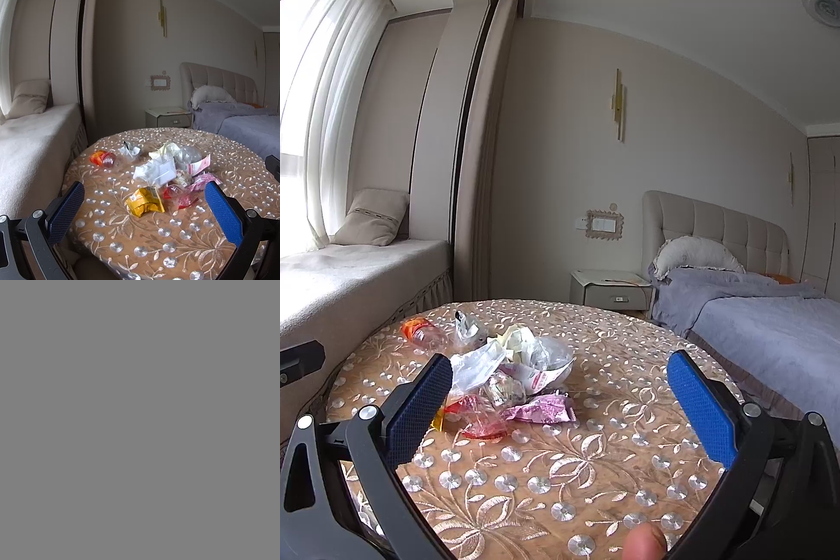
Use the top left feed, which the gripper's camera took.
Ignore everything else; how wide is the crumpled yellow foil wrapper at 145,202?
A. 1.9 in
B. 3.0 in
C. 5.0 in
B

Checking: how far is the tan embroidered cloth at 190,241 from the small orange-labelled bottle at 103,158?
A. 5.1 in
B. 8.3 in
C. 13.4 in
C

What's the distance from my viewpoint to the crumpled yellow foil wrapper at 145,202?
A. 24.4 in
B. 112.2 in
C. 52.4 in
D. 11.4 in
D

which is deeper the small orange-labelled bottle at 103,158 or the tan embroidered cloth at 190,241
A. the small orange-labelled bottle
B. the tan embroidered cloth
A

